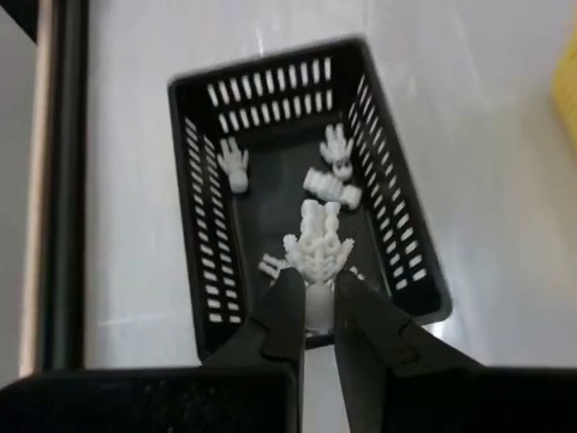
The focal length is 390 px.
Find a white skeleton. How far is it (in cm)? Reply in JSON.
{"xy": [233, 160], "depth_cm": 24.5}
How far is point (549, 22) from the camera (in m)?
0.26
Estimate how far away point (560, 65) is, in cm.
22.6
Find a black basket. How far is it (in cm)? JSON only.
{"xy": [265, 101], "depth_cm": 23.9}
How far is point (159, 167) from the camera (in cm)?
26.5
